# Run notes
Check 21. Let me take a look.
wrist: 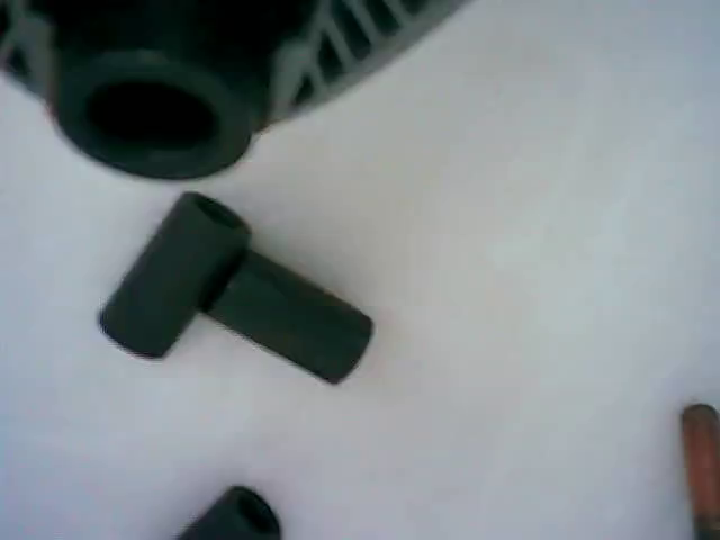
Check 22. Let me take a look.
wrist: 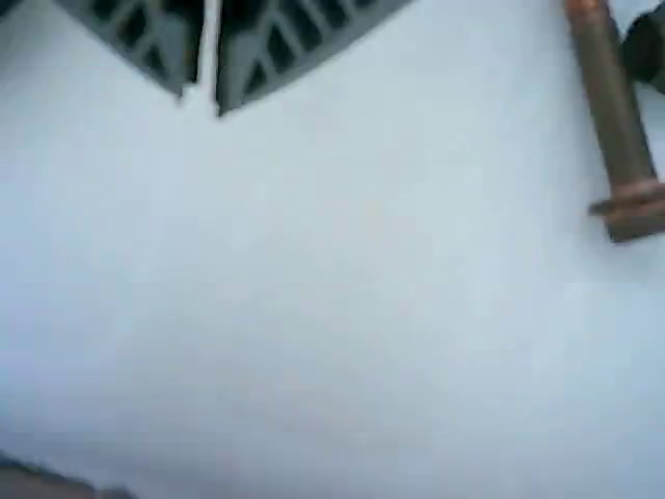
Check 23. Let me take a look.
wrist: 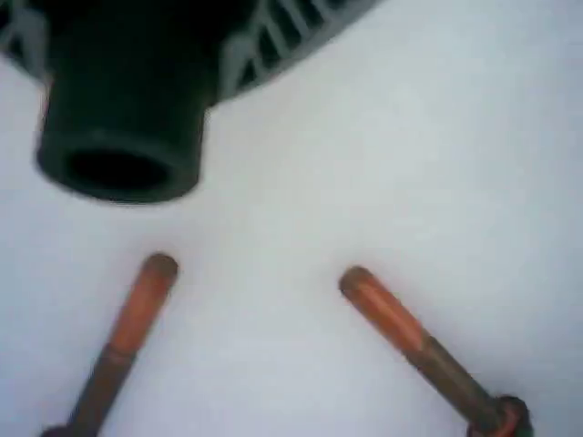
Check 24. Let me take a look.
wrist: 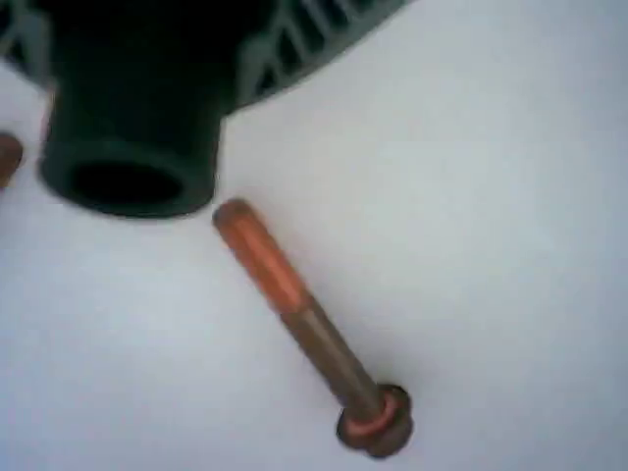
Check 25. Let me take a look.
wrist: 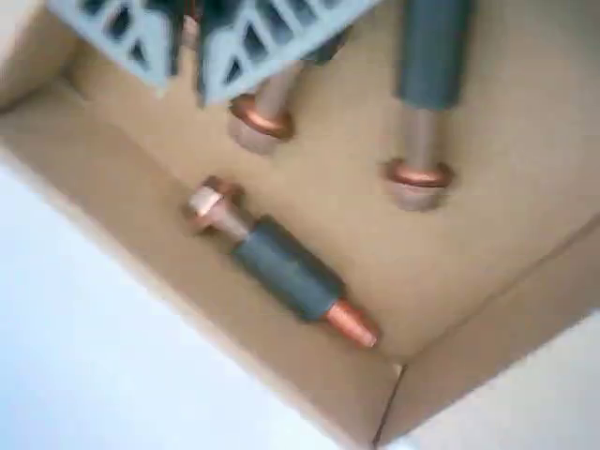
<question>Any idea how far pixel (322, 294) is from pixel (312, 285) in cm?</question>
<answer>0.5 cm</answer>
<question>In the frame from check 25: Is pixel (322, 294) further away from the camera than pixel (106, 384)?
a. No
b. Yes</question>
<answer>a.</answer>
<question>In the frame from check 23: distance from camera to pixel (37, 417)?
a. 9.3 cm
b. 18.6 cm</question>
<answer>b.</answer>
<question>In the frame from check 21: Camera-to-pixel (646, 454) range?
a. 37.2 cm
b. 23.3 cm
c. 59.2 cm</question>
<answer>b.</answer>
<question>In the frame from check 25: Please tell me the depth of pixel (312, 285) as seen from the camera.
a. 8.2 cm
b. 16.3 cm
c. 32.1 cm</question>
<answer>b.</answer>
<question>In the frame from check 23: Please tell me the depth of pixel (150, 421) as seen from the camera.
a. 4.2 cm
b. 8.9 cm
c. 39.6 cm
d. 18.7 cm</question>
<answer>d.</answer>
